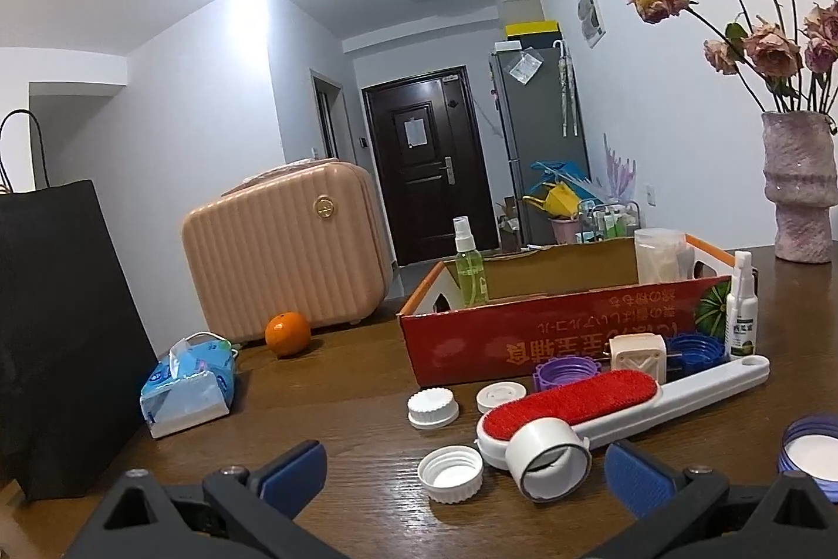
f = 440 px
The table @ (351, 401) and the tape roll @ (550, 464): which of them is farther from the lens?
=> The table.
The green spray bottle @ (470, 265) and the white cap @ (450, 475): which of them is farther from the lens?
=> The green spray bottle.
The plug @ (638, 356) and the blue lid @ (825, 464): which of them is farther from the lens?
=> The plug.
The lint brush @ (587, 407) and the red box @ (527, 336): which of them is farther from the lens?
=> The red box.
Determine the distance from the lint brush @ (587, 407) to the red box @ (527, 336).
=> 11.3cm.
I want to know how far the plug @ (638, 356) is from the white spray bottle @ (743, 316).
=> 10.0cm.
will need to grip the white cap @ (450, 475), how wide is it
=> 3.9cm.
